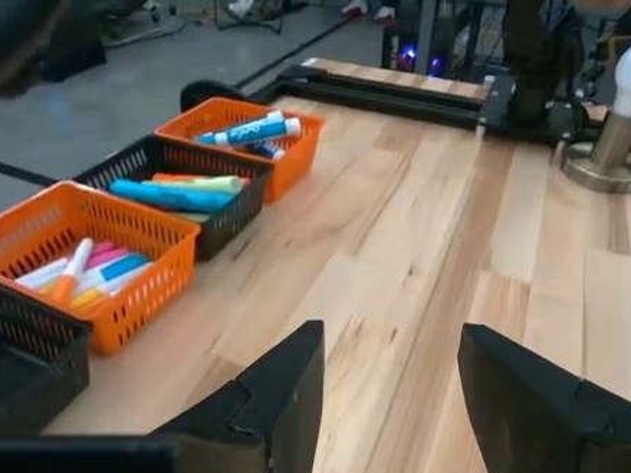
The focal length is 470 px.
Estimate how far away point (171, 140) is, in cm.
47.6
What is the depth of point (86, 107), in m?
2.77
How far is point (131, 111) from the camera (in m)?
2.74
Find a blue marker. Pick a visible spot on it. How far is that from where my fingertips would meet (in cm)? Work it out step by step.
Where the fingertips would meet: pixel (395, 344), depth ≈ 11.0 cm
Blue marker: pixel (181, 200), depth ≈ 42.3 cm
Ahead = object depth − fingertip depth = 42.3 − 11.0 = 31.3 cm
Right of the fingertips ≈ -16.5 cm
Down from the fingertips ≈ -7.6 cm
Straight-line distance = √(ahead² + right² + down²) = √(31.3² + (-16.5)² + (-7.6)²) = 36.2 cm
